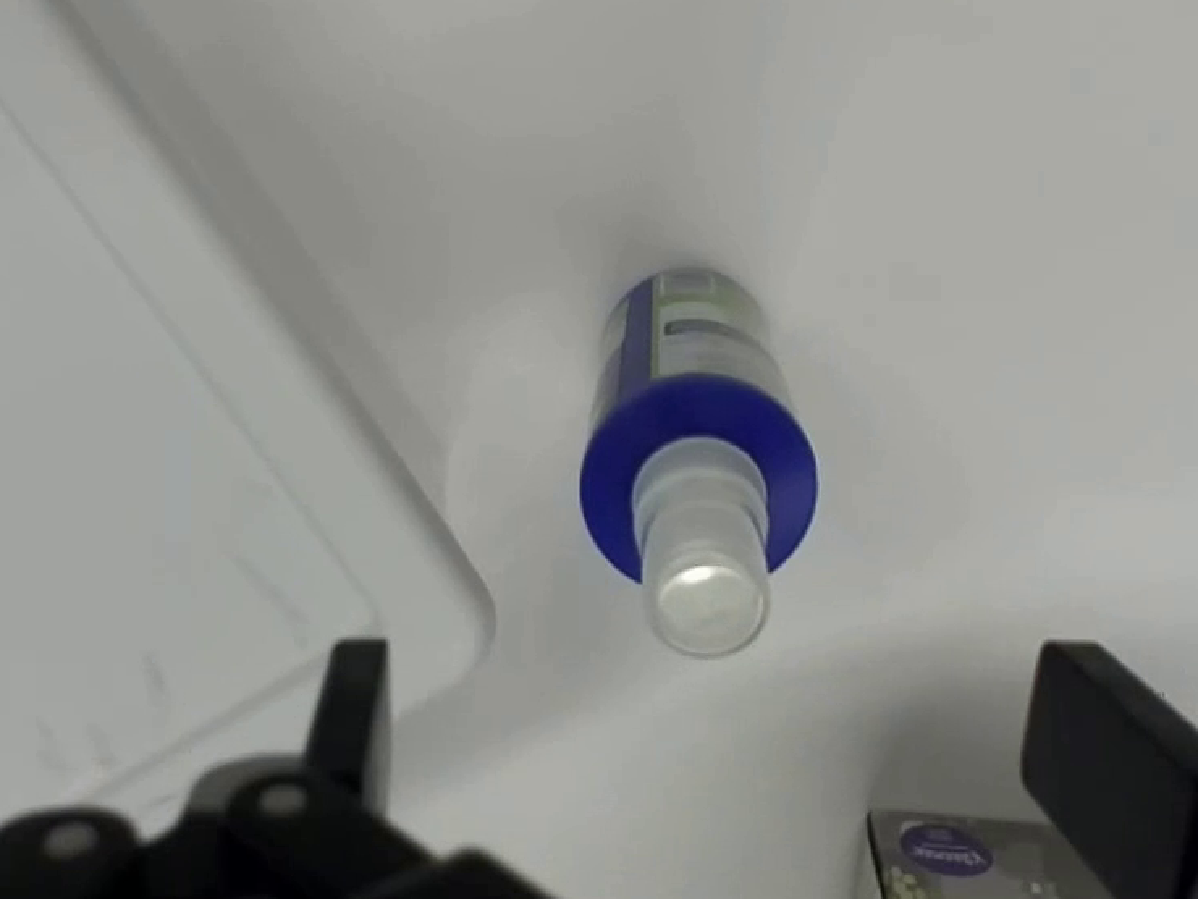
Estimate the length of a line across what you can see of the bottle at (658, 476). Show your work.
Physical span ≈ 4.9 cm
Edge pixels: (582, 505), (797, 425)
Apparent span = sqrt((797 - 582)^2 + (505 - 425)^2) = 229 px
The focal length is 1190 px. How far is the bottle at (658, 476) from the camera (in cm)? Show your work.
Depth = focal length * physical span / apparent span = 1190 * 4.9 / 229 = 25.5 cm
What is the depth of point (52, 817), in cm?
10.8
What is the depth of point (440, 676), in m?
0.305
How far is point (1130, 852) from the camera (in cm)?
13.5
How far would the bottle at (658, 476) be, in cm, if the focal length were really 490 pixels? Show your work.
Depth = focal length * physical span / apparent span = 490 * 4.9 / 229 = 10.5 cm
